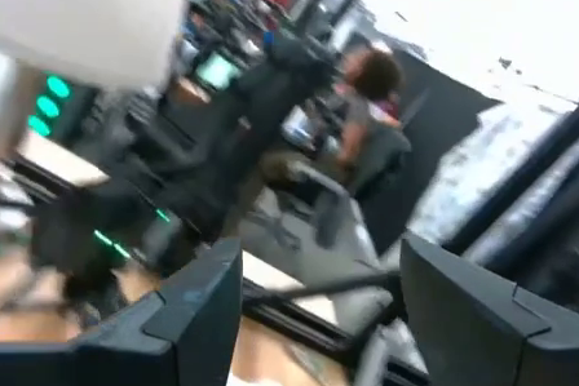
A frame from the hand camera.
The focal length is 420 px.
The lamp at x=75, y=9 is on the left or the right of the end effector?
left
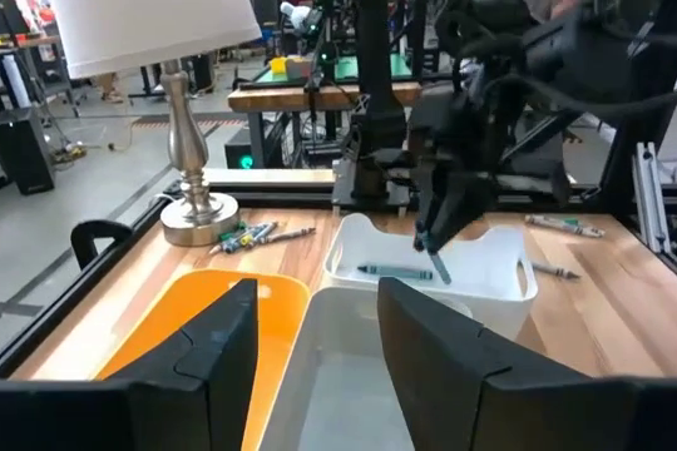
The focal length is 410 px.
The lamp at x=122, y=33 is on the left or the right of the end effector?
left
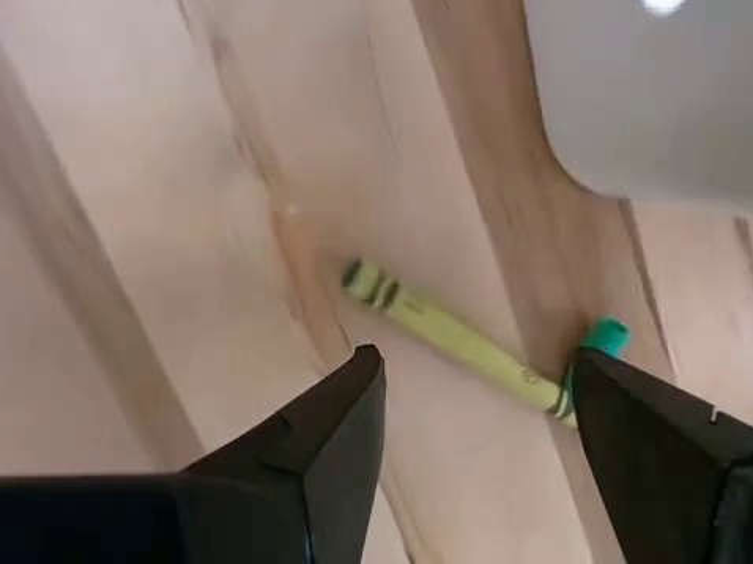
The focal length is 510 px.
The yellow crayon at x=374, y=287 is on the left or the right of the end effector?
left
